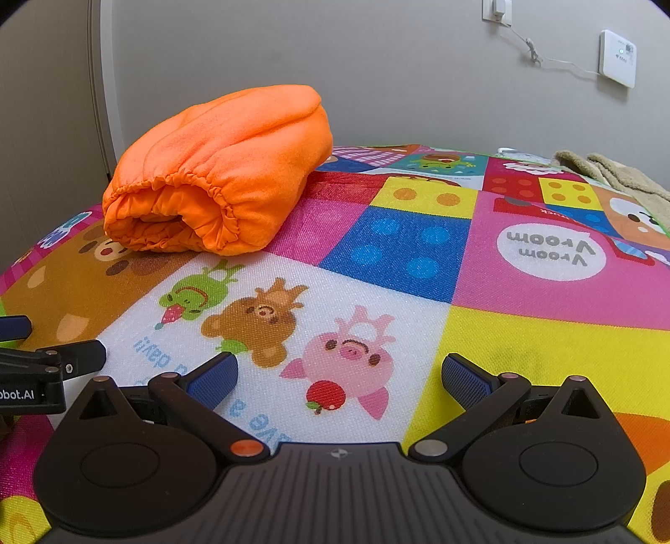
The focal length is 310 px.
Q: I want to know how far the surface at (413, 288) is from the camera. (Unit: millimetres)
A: I'd estimate 194 millimetres.
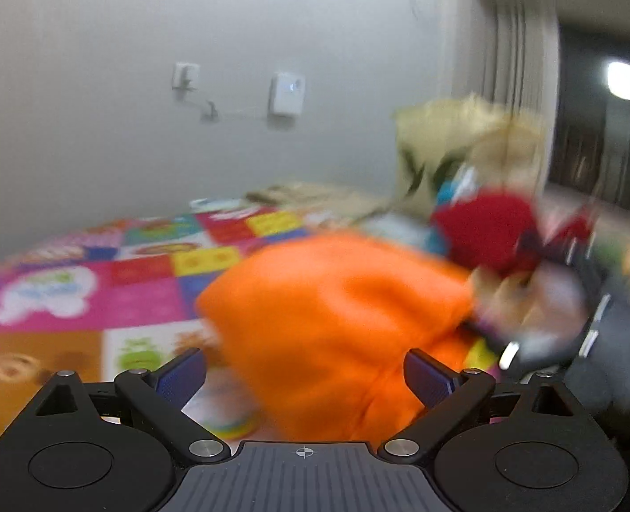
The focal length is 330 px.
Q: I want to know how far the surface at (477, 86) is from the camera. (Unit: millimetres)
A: I'd estimate 1816 millimetres.
